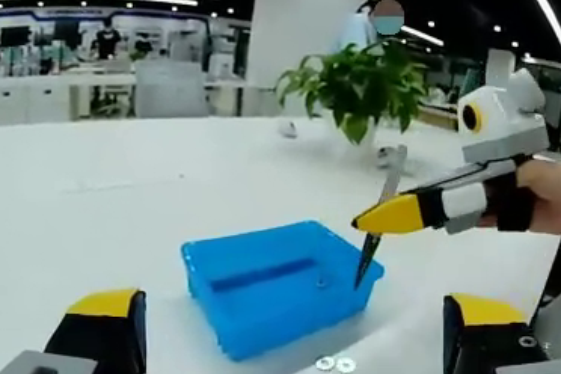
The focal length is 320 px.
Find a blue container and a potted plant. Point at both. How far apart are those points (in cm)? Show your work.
Blue container: pixel (252, 300), depth ≈ 29.2 cm
Potted plant: pixel (359, 86), depth ≈ 72.0 cm
Gap across the image ≈ 34.3 cm
Depth gap = 72.0 − 29.2 = 42.8 cm
Straight-line distance = √(gap across the image² + depth gap²) = √(34.3² + 42.8²) = 54.8 cm
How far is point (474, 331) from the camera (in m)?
0.07
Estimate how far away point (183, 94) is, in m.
1.78
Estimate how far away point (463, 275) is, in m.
0.36
